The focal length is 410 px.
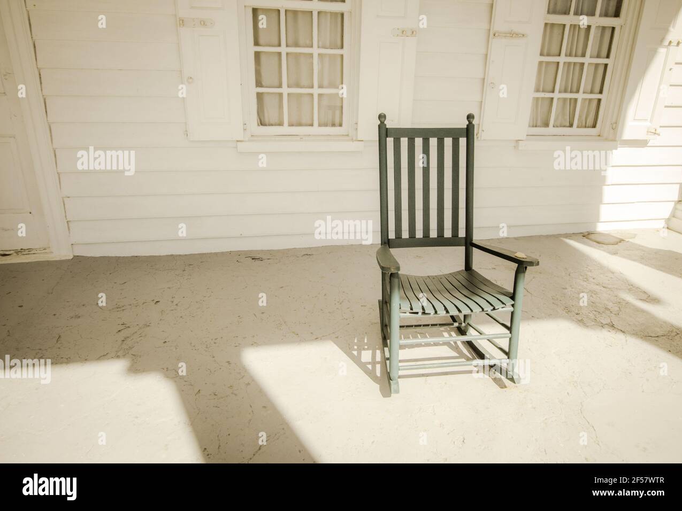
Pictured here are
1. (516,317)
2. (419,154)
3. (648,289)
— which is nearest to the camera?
(516,317)

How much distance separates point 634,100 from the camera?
378cm

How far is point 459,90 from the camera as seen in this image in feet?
11.6

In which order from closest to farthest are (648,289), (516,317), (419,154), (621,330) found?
(516,317) → (621,330) → (648,289) → (419,154)

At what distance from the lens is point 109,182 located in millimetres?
3312

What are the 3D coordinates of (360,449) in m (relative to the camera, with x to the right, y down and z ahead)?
(0.08, 0.79, 1.65)

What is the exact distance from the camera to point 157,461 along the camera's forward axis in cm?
159

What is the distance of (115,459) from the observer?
5.20 feet

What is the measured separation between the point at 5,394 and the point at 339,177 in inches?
105

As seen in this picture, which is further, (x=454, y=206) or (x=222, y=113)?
(x=222, y=113)

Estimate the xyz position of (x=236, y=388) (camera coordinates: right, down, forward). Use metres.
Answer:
(-0.51, 0.65, 2.00)

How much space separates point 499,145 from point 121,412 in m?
3.56

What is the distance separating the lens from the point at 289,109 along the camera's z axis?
11.4 ft

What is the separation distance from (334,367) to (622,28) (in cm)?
399

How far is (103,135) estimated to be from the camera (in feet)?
10.5

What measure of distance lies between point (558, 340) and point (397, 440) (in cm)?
129

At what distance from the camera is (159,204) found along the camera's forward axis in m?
3.43

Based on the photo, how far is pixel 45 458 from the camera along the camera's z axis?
1.59 metres

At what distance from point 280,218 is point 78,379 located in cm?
203

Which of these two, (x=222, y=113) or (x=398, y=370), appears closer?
(x=398, y=370)

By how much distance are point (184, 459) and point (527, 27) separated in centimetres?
393

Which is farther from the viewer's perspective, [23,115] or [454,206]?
[23,115]

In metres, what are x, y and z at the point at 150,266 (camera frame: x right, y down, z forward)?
(-1.55, 0.09, 3.34)
